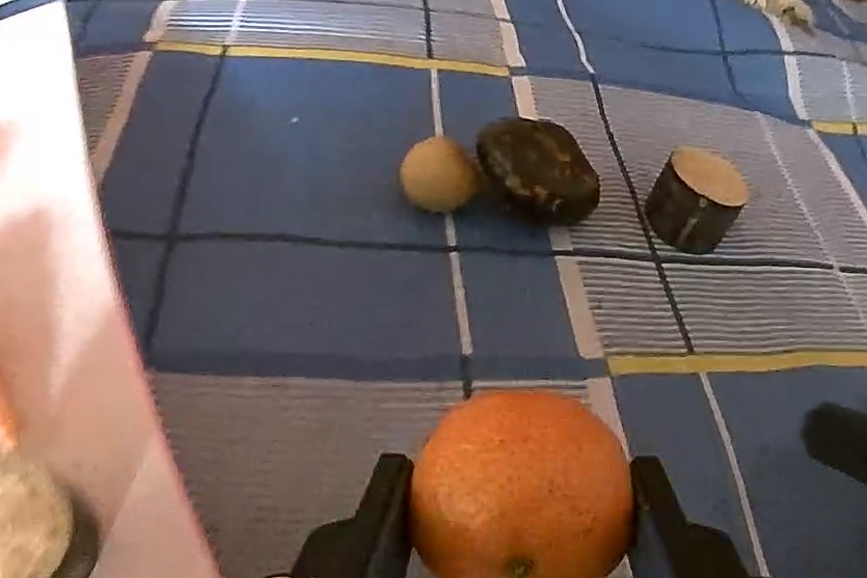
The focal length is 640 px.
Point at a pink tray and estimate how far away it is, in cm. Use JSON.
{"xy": [34, 162], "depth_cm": 17.9}
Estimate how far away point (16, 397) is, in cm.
13.4
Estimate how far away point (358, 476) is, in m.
0.16
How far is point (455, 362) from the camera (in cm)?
18.4
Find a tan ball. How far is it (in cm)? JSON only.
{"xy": [436, 172], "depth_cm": 20.4}
